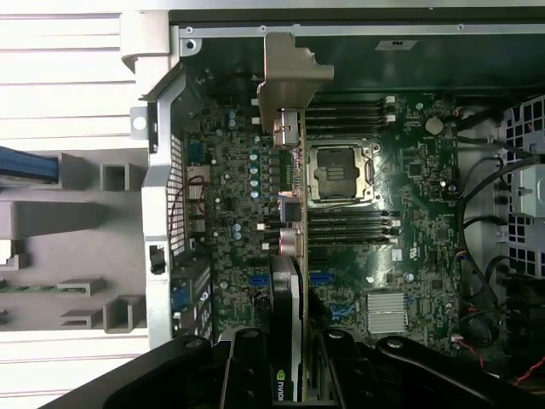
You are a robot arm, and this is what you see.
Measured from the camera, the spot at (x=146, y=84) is 22.9 cm away.
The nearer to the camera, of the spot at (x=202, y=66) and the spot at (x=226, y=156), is the spot at (x=202, y=66).
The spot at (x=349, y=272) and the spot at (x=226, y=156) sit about 19.1 cm from each other.
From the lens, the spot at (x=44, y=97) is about 39.1 cm away.
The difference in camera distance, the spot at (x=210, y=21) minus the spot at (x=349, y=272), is -15.5 cm.
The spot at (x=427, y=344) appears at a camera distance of 38.3 cm.
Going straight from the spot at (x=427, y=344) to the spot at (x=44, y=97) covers 53.2 cm.
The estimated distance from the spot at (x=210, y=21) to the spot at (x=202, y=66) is 4.8 cm.
